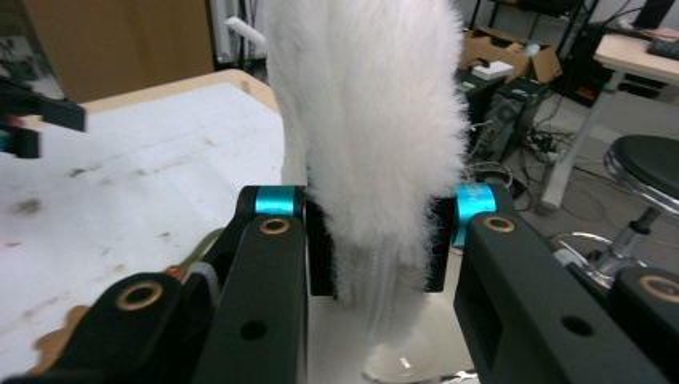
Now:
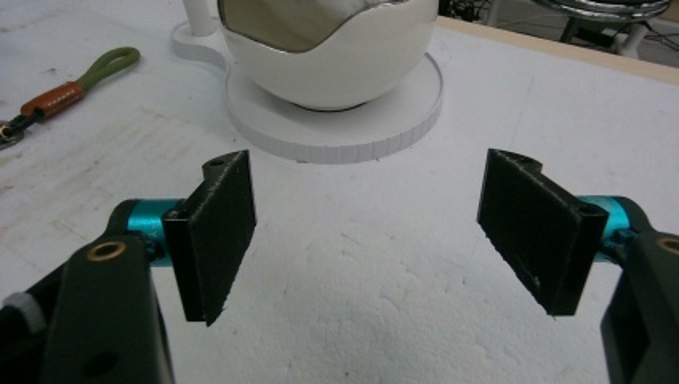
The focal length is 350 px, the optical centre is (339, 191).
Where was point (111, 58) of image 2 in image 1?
[214, 238]
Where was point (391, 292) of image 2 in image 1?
out of view
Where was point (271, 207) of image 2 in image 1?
out of view
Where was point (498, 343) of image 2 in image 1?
out of view
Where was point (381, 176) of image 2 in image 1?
out of view
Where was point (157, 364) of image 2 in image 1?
on the gripper
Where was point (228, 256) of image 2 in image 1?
on the gripper
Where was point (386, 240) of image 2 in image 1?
out of view
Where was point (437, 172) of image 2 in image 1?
out of view
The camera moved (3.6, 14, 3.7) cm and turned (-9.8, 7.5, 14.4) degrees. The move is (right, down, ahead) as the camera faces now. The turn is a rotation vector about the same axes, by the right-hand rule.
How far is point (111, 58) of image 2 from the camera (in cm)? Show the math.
Same point in image 1: (214, 238)
Lens distortion: small
Corrected for the turn = (214, 238) rotated by (9.8, -7.5, -14.4) degrees = (171, 216)
Disparity in y = 216 - 58 = 158 px
Pixels from centre = 216 - 191 = 25 px
Depth = (focal length * move down - pixels from centre * move ahead) / disparity = (350 * 14 - 25 * 3.7) / 158 = (4900 - 92.5) / 158 = 4807.5 / 158 = 30.4 cm
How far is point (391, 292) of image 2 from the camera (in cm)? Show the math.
Same point in image 1: out of view, so can't triangulate
Depth: about 16.7 cm
